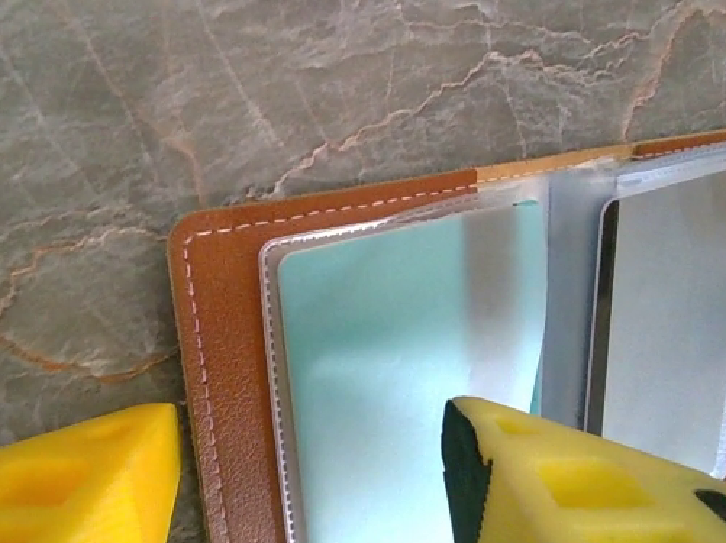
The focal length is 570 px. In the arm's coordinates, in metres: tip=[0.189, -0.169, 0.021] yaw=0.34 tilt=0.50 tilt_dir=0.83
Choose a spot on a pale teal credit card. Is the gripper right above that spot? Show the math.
Pale teal credit card: pixel (405, 319)
Going straight down, the gripper lands at: (302, 419)
Error right in the picture ≈ 0.019 m
Error up in the picture ≈ 0.015 m
Picture right, in the arm's axes = (cos(yaw), sin(yaw)) = (cos(0.34), sin(0.34)) = (0.943, 0.333)
Picture up, in the arm's axes = (-sin(yaw), cos(yaw)) = (-0.333, 0.943)
Move = error right × picture right + error up × picture up = 0.019 × (0.943, 0.333) + 0.015 × (-0.333, 0.943) = (0.013, 0.020) m
New position = tip + move = (0.189, -0.169) + (0.013, 0.020) = (0.202, -0.149) m
Length of the move = √(0.013² + 0.020²) = 0.024 m
Lined up (within 0.02 m)? 0.024 ≥ 0.02, so no
